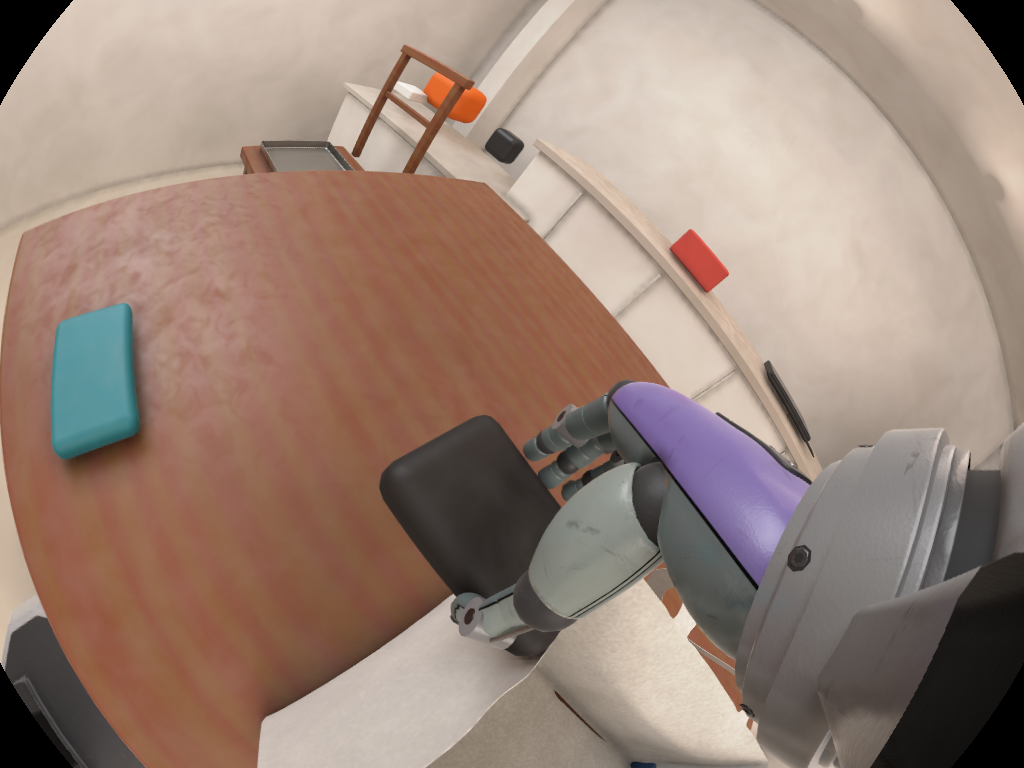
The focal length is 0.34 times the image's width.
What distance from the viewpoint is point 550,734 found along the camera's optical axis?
25.5 centimetres

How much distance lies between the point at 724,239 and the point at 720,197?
244 millimetres

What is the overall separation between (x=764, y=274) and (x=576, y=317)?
152.3 centimetres

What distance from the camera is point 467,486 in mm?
159

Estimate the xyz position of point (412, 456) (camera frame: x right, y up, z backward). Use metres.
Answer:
(-0.046, -0.033, -0.155)

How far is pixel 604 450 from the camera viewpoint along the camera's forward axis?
178mm

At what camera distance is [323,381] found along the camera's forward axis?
36.1 cm

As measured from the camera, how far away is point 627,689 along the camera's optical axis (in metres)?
0.215

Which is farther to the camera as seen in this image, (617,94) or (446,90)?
(617,94)

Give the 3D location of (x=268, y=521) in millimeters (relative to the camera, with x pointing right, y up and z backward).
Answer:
(-221, -125, -249)

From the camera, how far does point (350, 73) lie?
1359 mm

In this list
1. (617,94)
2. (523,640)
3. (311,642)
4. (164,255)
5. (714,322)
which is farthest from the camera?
(617,94)

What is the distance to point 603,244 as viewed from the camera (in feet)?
3.759

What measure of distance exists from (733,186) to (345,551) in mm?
2198

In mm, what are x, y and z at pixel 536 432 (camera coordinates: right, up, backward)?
(36, -72, -519)

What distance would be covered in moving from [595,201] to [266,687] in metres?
1.387

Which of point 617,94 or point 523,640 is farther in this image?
point 617,94

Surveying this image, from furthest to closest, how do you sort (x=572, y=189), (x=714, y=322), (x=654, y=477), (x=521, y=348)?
(x=572, y=189) → (x=714, y=322) → (x=521, y=348) → (x=654, y=477)

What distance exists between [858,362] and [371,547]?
2.409 meters

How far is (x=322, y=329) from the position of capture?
394mm

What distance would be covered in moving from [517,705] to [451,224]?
84.8cm

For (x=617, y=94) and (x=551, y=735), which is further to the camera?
(x=617, y=94)

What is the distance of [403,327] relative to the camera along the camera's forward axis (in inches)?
18.80
